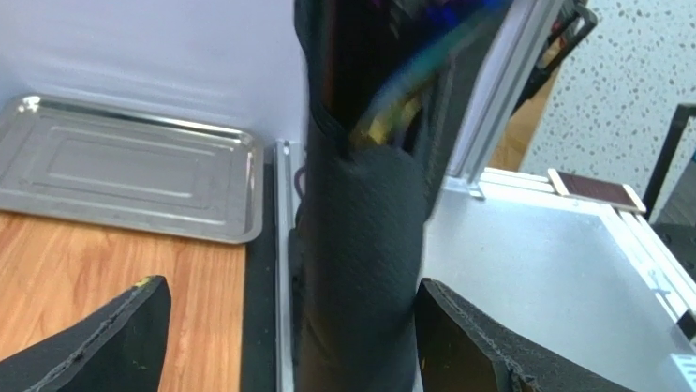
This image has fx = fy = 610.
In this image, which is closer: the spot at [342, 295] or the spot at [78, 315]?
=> spot at [342, 295]
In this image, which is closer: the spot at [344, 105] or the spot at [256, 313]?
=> spot at [344, 105]
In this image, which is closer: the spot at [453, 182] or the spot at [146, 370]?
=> spot at [146, 370]
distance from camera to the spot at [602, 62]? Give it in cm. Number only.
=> 242.6
